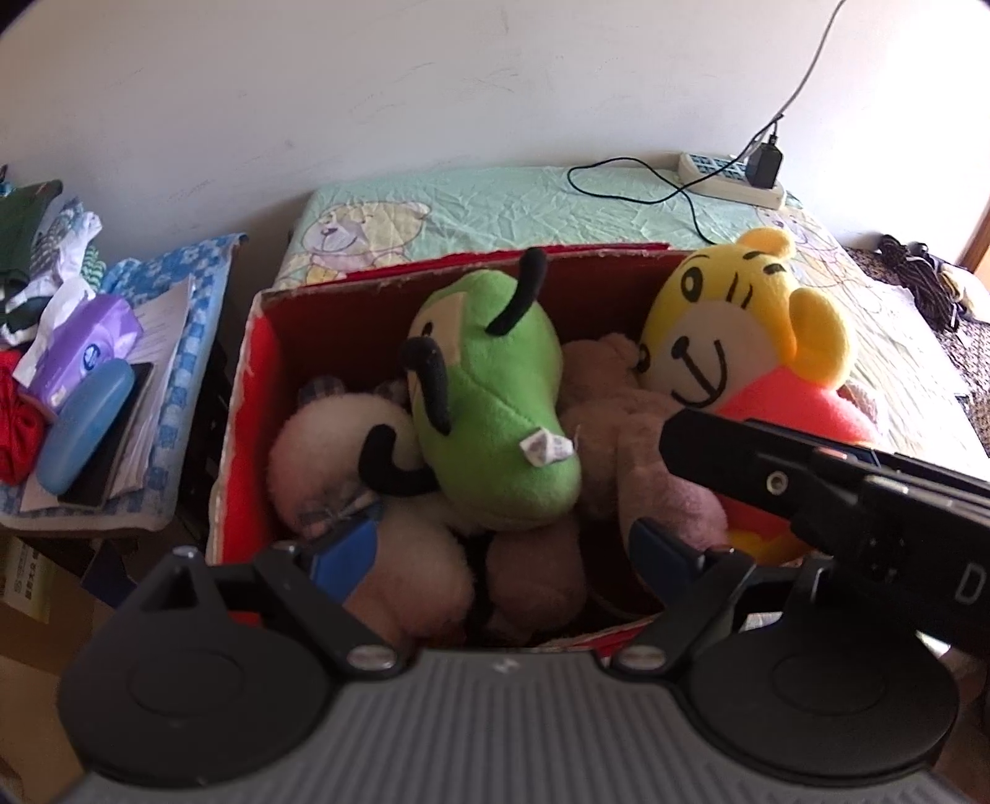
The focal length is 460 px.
Distance of the red box from the lens (mm)? No need to be exact. Say it as you would aloud.
Answer: Two hundred forty-three millimetres
What would you say the width of the green plush toy is (mm)? No need to be exact. Say it as you would aloud.
Answer: Sixty-two millimetres
How far are the red box at (345,330) and the green plush toy at (482,350) from each other (mm)? No need to be exact. Say it as you would aloud.
Answer: One hundred five millimetres
